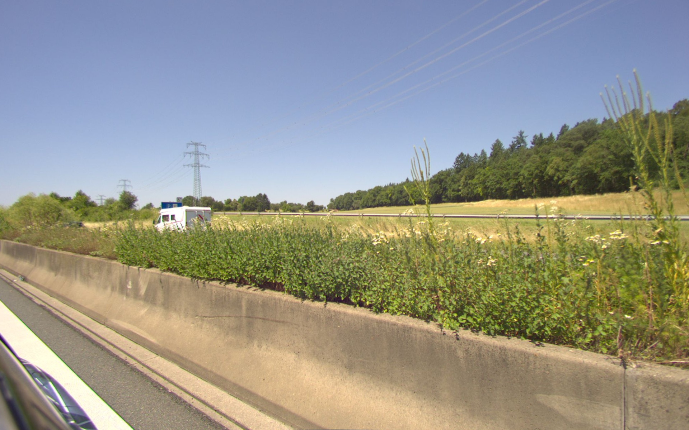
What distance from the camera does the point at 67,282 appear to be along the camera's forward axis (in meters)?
6.88

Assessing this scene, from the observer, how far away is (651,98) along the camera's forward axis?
7.10ft

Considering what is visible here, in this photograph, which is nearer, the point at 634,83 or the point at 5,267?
the point at 634,83

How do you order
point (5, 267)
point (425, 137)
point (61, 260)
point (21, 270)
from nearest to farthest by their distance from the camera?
point (425, 137), point (61, 260), point (21, 270), point (5, 267)

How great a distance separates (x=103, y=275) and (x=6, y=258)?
32.1ft

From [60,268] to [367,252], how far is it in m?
7.02

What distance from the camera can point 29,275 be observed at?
8.94m

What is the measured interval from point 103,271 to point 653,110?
6.87 meters

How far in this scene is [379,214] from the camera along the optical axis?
1254 inches

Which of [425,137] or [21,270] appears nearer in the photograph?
[425,137]

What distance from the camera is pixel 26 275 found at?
9.13 metres

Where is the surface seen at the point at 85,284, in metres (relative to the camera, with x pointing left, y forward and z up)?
(4.37, 6.18, -1.19)

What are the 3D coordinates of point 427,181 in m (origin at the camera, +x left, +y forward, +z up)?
(-0.75, 3.07, 0.27)

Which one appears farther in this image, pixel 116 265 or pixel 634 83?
pixel 116 265

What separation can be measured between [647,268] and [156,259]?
502cm

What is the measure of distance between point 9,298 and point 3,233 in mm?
9145

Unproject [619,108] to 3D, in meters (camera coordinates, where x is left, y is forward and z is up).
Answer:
(-1.92, 2.46, 0.70)

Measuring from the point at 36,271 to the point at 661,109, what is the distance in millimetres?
11666

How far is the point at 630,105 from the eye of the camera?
8.09 feet

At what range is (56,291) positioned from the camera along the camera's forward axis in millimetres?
6940

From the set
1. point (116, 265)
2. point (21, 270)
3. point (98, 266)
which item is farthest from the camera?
point (21, 270)

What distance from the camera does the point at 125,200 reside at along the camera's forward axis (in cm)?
6722

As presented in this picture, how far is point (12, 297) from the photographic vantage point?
6.91 meters
